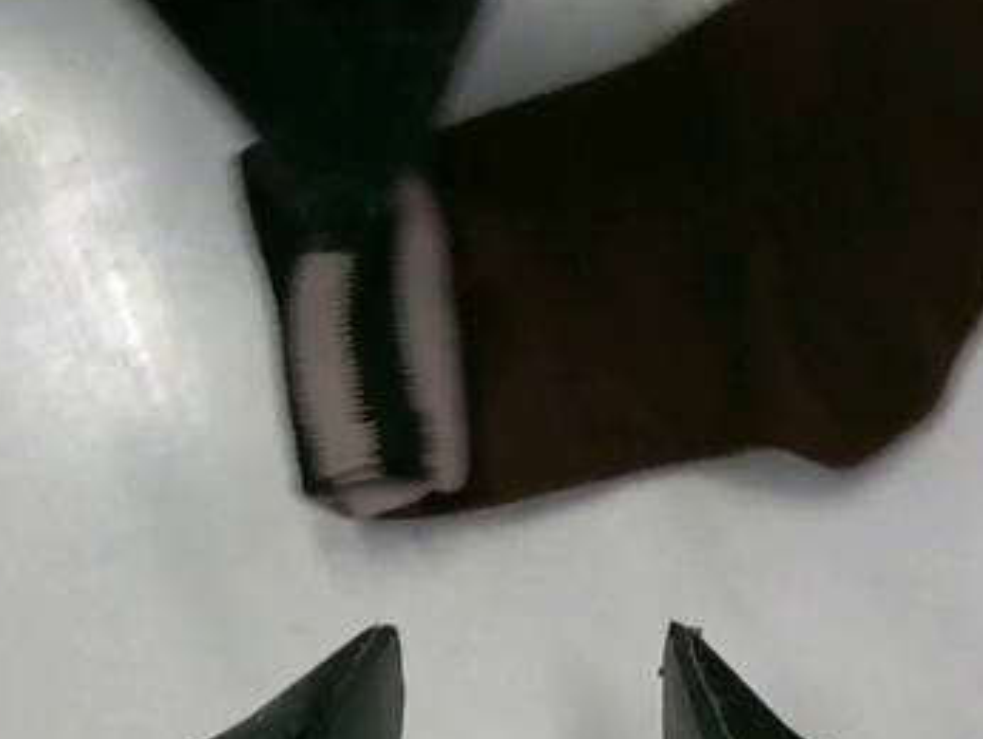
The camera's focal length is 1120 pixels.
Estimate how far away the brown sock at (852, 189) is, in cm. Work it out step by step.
True size ~ 8.7 cm
Opposite edges: (727, 6), (959, 346)
Apparent size = sqrt((959 - 727)**2 + (346 - 6)**2) = 412 px
Distance = focal length * true size / apparent size = 1120 * 8.7 / 412 = 23.7 cm
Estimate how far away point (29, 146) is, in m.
0.227
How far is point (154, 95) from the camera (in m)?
0.229
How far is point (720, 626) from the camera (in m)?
0.235
